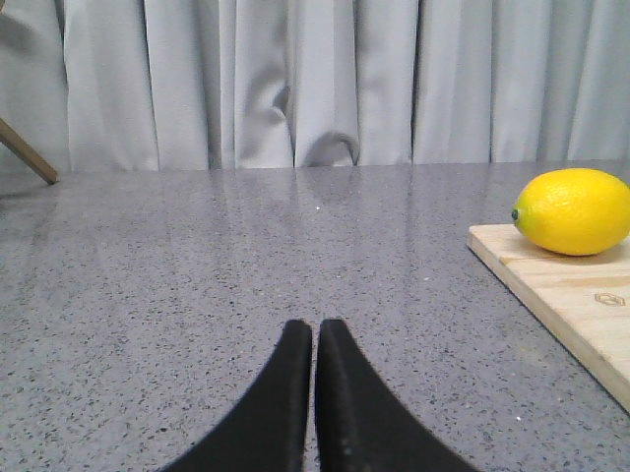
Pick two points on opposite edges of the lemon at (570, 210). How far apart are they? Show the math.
Real size ≈ 6.2 cm
Edges: (570, 168), (570, 254)
Size in pixels = 254 − 168 = 86 px
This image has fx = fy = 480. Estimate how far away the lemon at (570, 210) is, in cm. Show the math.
Distance = focal length × real size ÷ size in pixels = 480 × 6.2 ÷ 86 = 34.6 cm
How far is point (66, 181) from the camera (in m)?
0.667
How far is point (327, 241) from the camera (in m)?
0.447
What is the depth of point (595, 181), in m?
0.340
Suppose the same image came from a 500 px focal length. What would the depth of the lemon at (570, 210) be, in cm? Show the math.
Distance = focal length × real size ÷ size in pixels = 500 × 6.2 ÷ 86 = 36.0 cm
